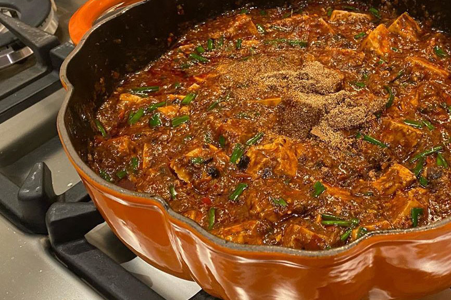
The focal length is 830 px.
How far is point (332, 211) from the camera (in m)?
0.414
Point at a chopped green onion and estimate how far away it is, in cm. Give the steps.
Pixel: (289, 42)
Endpoints: (264, 40), (308, 43)
Size in pixels = sqrt((308 - 264)^2 + (43 - 40)^2) = 44 px
Real size ≈ 2.7 cm
Depth = focal length * real size / size in pixels = 830 * 2.7 / 44 = 50.9 cm
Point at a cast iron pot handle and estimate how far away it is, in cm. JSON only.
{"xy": [110, 3], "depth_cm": 48.2}
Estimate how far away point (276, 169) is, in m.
0.430
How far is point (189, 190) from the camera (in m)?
0.433
